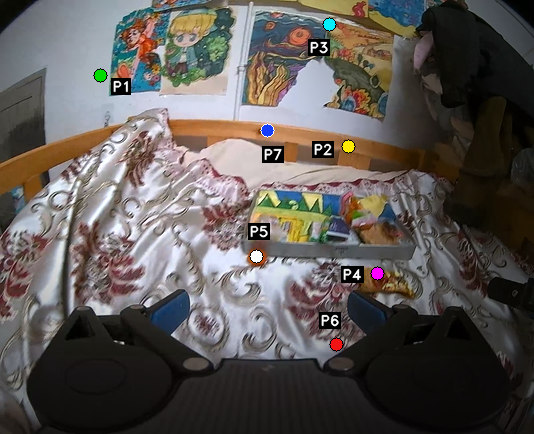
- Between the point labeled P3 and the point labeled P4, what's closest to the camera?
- The point labeled P4 is nearer.
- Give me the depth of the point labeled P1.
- The depth is 27.1 inches.
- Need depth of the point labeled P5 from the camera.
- Its depth is about 17.3 inches.
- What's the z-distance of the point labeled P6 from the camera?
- Close to 12.0 inches.
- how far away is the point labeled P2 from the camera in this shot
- The camera is 30.8 inches from the point labeled P2.
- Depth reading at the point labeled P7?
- The point labeled P7 sits about 30.2 inches away.
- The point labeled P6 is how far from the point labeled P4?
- ~6.6 inches
